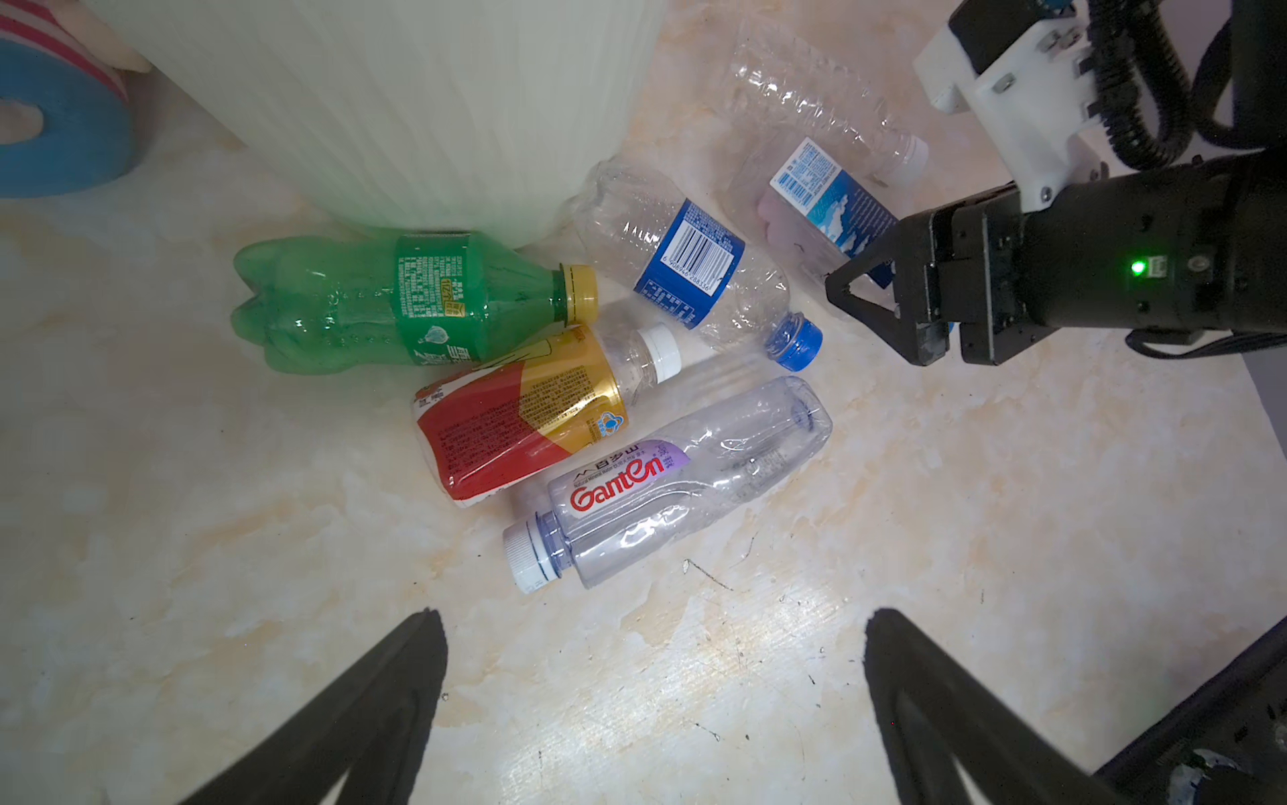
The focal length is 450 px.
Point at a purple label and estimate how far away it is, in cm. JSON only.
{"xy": [632, 467], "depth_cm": 22.4}
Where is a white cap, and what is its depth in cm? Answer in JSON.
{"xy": [659, 339], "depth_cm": 24.3}
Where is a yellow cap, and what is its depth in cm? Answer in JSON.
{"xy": [578, 275], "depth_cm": 23.8}
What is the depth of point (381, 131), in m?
0.15
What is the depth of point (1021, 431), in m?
0.33
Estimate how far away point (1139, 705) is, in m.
0.32
